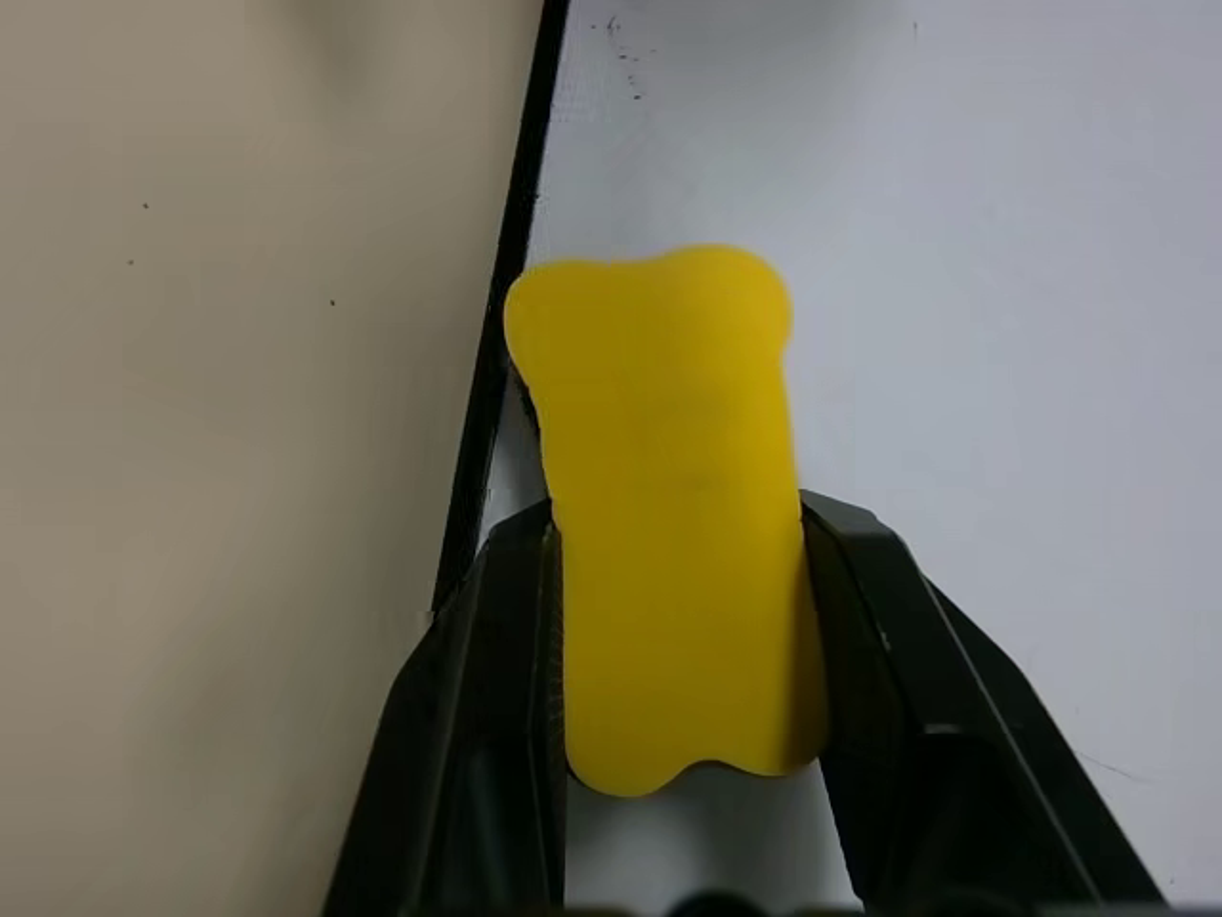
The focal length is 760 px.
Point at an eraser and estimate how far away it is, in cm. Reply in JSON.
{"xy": [659, 440], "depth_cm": 8.7}
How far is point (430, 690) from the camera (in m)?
0.065
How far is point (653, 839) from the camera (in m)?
0.090
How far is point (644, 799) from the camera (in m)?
0.091
